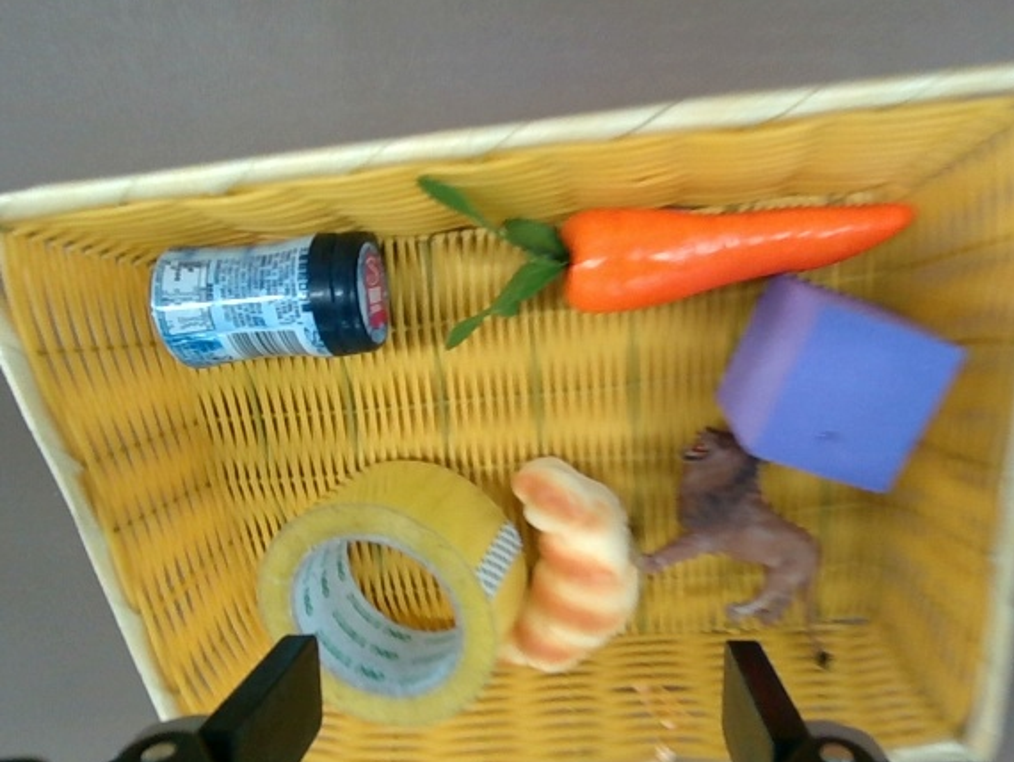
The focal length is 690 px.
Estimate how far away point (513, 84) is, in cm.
27.6
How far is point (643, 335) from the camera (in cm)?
30.8
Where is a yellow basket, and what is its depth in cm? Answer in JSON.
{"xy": [184, 465], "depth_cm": 32.4}
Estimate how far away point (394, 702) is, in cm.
30.9
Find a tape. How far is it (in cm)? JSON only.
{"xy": [394, 673], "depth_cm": 32.1}
